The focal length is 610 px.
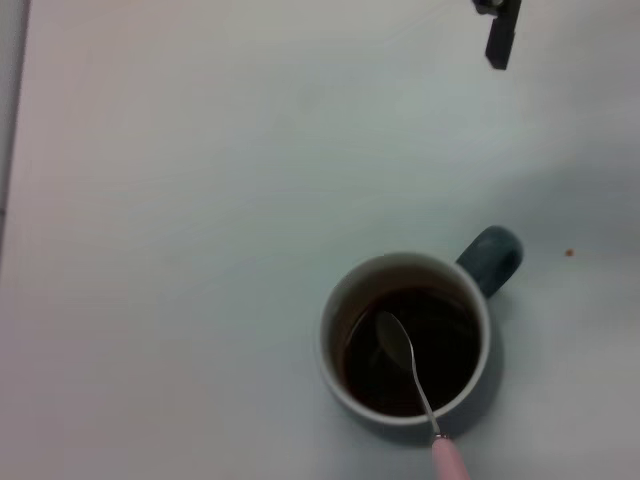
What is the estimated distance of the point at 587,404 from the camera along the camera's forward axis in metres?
0.320

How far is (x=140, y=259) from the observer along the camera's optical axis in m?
0.423

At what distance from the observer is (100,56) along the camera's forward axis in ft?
1.623

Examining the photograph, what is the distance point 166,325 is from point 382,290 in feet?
0.503

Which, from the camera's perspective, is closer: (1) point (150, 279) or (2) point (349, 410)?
(2) point (349, 410)

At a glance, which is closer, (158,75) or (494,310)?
(494,310)

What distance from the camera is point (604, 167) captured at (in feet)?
1.176

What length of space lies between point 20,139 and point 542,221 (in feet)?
1.293

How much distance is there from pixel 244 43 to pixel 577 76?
0.769 feet

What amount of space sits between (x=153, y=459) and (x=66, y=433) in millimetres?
65

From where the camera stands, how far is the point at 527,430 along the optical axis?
324 mm

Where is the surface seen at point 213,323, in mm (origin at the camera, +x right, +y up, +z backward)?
(-64, -52, -393)

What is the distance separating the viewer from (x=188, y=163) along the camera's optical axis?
1.440ft

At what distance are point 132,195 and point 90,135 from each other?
6.9 cm

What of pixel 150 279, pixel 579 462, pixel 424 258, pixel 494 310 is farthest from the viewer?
pixel 150 279

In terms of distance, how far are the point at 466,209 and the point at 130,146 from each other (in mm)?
251

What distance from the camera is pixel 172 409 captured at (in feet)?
1.248

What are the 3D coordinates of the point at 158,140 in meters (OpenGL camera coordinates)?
(-0.114, 0.076, -0.452)

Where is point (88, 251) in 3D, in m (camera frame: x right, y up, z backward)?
(-0.160, -0.006, -0.436)

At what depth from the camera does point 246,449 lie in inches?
14.17

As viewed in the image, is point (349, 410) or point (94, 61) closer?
point (349, 410)

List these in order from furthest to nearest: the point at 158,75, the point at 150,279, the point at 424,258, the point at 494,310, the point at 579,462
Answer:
the point at 158,75 > the point at 150,279 > the point at 494,310 > the point at 579,462 > the point at 424,258

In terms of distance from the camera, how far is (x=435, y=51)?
41.5cm
